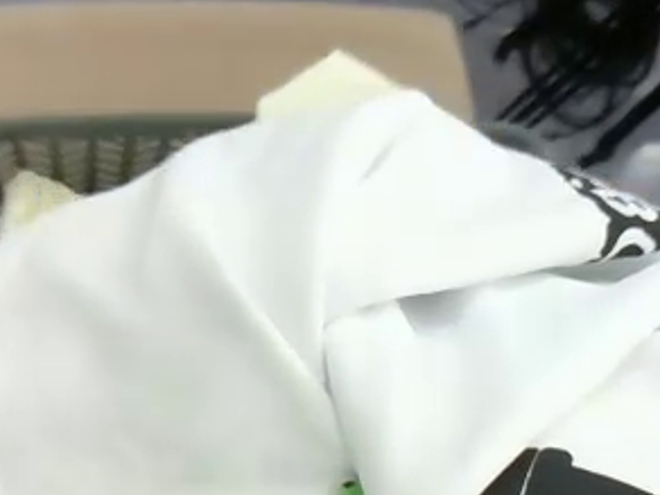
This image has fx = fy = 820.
Please tell me the depth of the white garment at (236, 403) as seen from the camera. -> Approx. 5.9 inches.
Tell me how far into the scene pixel (100, 145) sits, measured from the camera. -> Approx. 15.3 inches.
What depth does the camera see pixel (539, 188) at? -> Approx. 6.1 inches.
Pixel (498, 281) — depth? -> Approx. 5.9 inches.
What's the depth to pixel (371, 353)? -> Approx. 5.5 inches.
What's the depth of pixel (125, 25) in this frame? -> Approx. 20.9 inches.
What's the depth of pixel (575, 193) in this frame? -> Approx. 6.1 inches.
